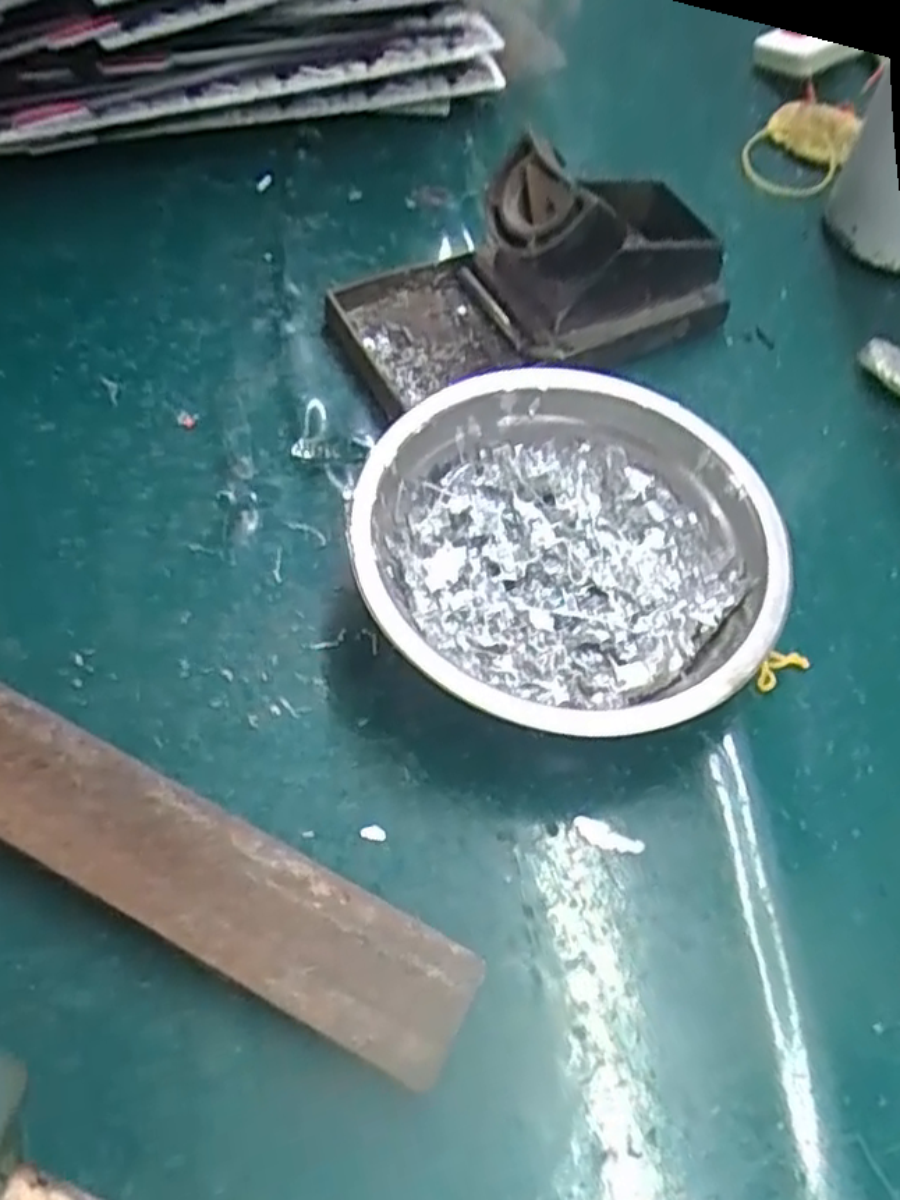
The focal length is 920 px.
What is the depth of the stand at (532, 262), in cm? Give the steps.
Edge pixels: (328, 336), (688, 206)
Real span ~ 14.2 cm
Span in pixels = sqrt((688 - 328)**2 + (336 - 206)**2) = 383 px
Depth = focal length * real span / span in pixels = 920 * 14.2 / 383 = 34.1 cm
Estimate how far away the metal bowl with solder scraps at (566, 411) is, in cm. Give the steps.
Edge pixels: (347, 549), (791, 549)
Real span ~ 13.9 cm
Span in pixels = 791 - 347 = 444 px
Depth = focal length * real span / span in pixels = 920 * 13.9 / 444 = 28.8 cm
